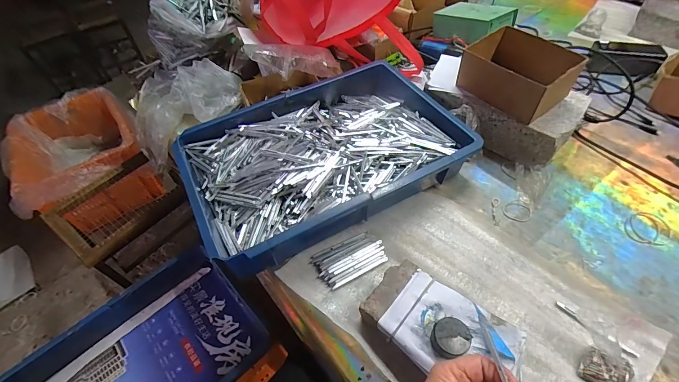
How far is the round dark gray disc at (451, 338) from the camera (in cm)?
35.5
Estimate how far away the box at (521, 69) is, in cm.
55.1
